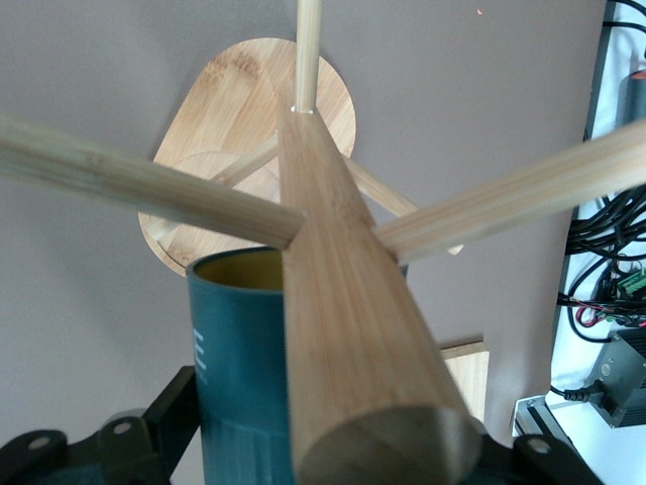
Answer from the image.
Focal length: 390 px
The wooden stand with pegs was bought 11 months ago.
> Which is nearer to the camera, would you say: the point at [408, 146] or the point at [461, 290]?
I'd say the point at [408, 146].
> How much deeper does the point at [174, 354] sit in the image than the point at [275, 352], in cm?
It's 32.2 centimetres farther away.
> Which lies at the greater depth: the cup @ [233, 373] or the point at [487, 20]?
The point at [487, 20] is the farther one.
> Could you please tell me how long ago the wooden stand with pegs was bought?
The wooden stand with pegs was bought 11 months ago.
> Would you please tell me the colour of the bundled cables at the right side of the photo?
Mostly black.
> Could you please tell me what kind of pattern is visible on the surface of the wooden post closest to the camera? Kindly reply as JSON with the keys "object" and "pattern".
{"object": "wooden post", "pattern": "wood grain"}
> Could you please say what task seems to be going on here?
The robot seems to be handling a mug near a wooden stand with pegs, perhaps to hang it up or take it off.
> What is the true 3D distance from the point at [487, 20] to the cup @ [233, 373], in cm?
Looks like 31.6 centimetres.
